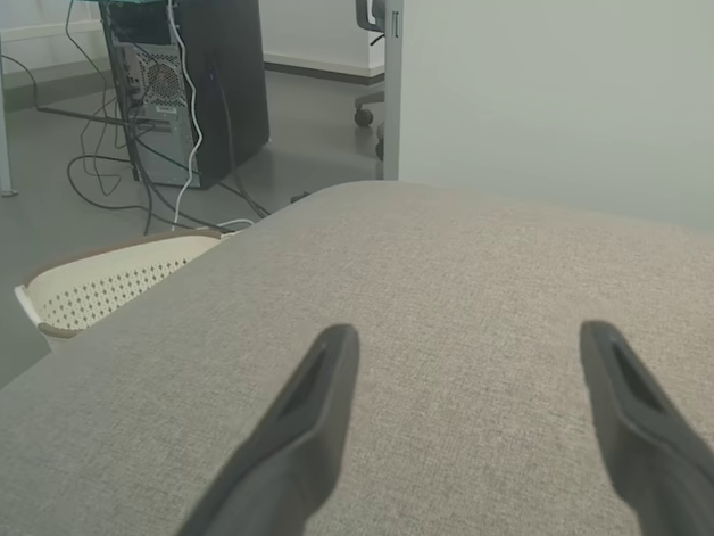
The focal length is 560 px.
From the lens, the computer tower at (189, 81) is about 152 cm away.
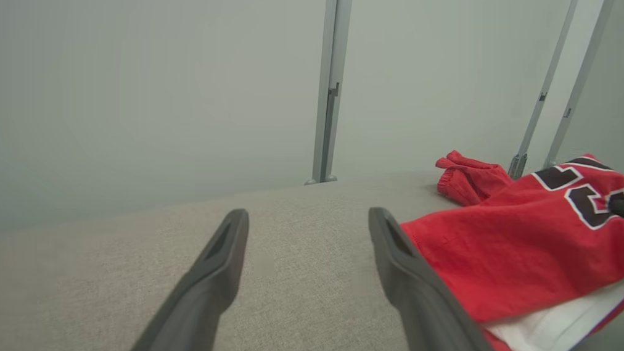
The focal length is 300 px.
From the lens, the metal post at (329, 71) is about 79 cm away.
